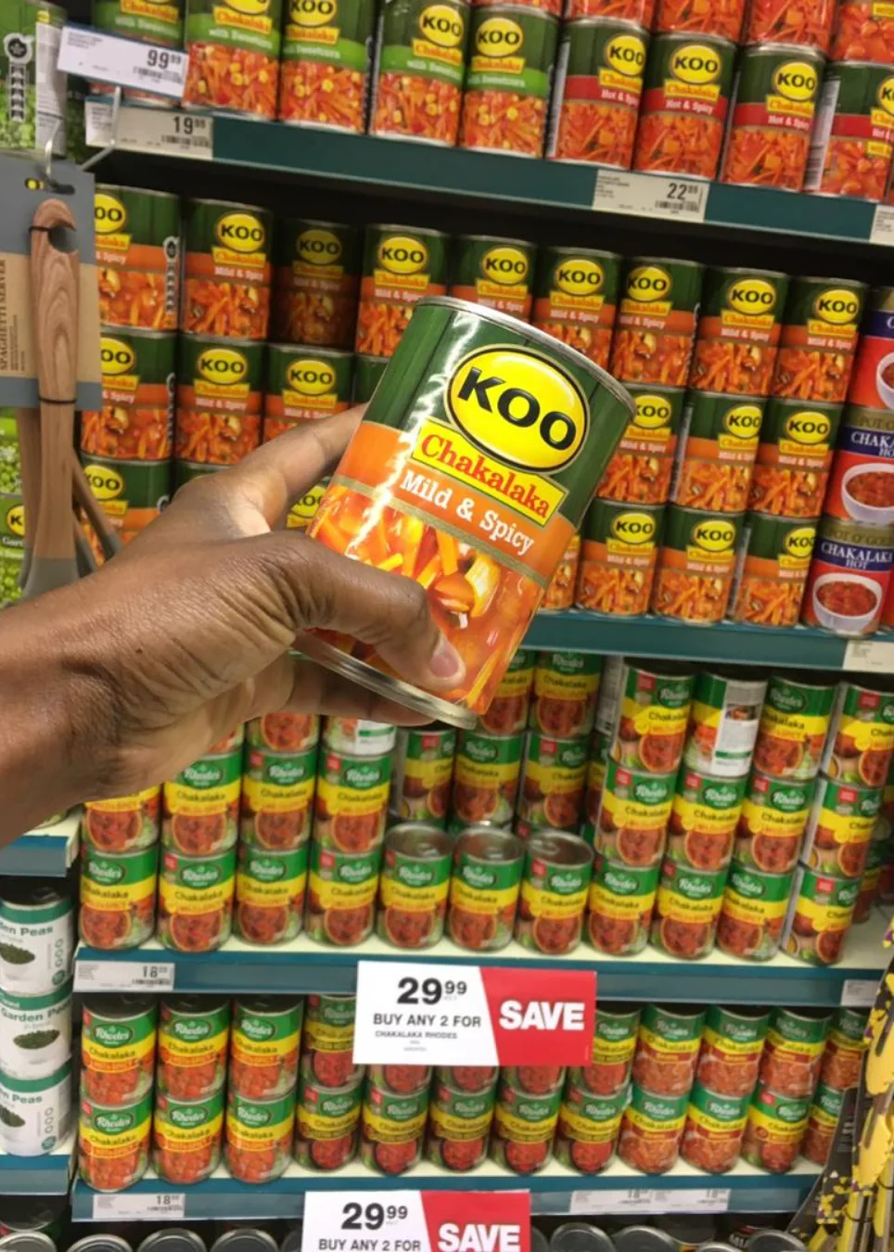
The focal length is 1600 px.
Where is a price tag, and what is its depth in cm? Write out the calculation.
Pixel: (472, 1015)
Opposite edges: (357, 1013), (593, 1015)
Apparent size = sqrt((593 - 357)**2 + (1015 - 1013)**2) = 236 px
Physical size ~ 24.6 cm
Depth = focal length * physical size / apparent size = 1600 * 24.6 / 236 = 166.8 cm
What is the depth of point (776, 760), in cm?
168.6
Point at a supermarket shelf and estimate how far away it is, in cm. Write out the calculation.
Pixel: (614, 974)
Opposite edges: (75, 968), (876, 974)
Apparent size = sqrt((876 - 75)**2 + (974 - 968)**2) = 801 px
Physical size ~ 86.0 cm
Depth = focal length * physical size / apparent size = 1600 * 86.0 / 801 = 171.8 cm
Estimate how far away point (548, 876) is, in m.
1.683
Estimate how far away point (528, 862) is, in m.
1.712
